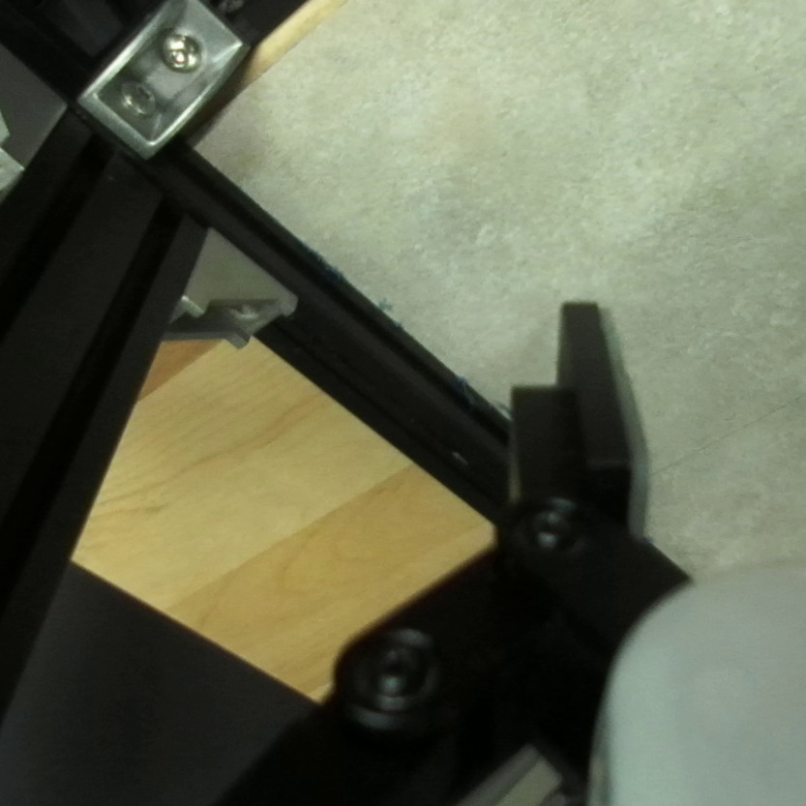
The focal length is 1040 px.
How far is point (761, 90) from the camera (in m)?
0.239
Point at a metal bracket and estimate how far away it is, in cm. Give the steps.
Pixel: (178, 57)
Edges: (112, 131), (218, 15)
Apparent size = √((218 − 112)² + (131 − 15)²) = 157 px
Actual size ≈ 3.4 cm
Distance = focal length × actual size / apparent size = 1040 × 3.4 / 157 = 22.5 cm
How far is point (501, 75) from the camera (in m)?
0.237
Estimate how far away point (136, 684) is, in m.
0.576
